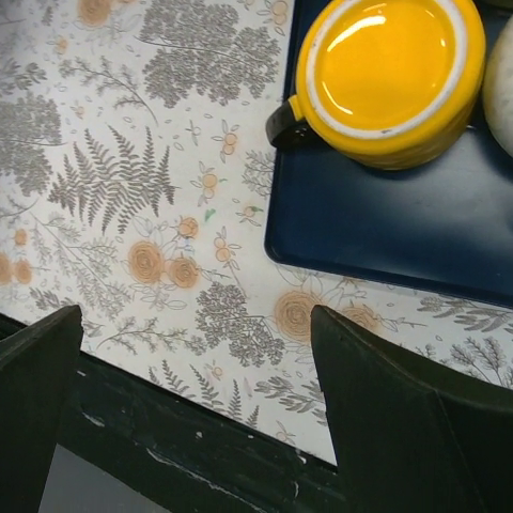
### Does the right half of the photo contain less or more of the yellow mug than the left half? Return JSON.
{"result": "more"}

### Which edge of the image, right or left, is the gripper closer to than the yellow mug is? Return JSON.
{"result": "left"}

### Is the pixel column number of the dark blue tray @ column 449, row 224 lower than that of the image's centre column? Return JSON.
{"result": "no"}

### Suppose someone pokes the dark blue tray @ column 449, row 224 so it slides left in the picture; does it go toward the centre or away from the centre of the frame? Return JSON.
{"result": "toward the centre"}

